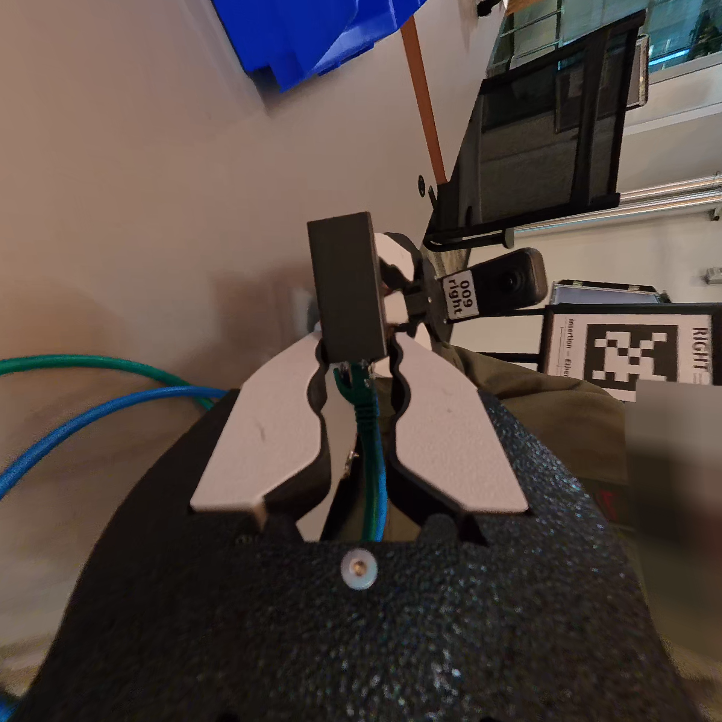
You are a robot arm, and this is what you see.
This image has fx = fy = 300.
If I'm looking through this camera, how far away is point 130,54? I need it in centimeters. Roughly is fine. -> 17 centimeters
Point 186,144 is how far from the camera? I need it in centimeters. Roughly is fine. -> 19 centimeters
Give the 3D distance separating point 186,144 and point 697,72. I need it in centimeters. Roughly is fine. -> 545 centimeters
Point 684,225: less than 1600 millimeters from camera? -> no
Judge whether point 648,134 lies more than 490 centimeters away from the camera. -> no
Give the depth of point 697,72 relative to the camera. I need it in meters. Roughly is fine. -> 3.14 meters
